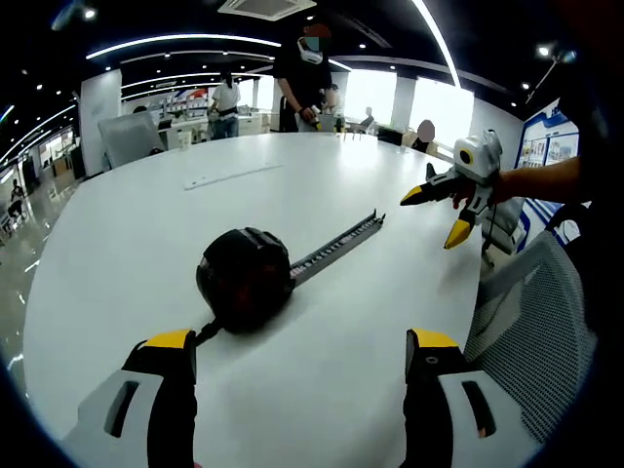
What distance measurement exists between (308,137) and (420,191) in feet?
3.489

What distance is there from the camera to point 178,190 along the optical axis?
0.424 meters

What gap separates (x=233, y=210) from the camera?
366 mm

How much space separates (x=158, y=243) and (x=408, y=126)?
600.5 cm

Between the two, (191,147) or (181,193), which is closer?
(181,193)

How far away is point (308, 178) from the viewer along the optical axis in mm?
540

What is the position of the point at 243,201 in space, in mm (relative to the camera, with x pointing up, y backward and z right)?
(74, -398, -130)

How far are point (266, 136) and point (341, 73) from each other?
6126 millimetres

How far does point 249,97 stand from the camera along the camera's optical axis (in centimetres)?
549.5

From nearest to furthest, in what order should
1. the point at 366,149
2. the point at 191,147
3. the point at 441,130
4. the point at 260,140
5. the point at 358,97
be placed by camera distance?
the point at 191,147
the point at 260,140
the point at 366,149
the point at 441,130
the point at 358,97

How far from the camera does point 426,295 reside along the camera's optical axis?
0.240 meters

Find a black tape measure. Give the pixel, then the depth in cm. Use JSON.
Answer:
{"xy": [246, 275], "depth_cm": 14.8}

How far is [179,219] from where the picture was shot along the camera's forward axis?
325 millimetres

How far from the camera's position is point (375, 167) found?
75.6 centimetres

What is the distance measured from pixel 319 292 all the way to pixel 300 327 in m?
0.051

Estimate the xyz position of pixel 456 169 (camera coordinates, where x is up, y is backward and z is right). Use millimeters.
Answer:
(117, -269, 253)

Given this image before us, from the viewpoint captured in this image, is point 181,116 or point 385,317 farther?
point 181,116

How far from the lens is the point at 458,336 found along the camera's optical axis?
0.608ft
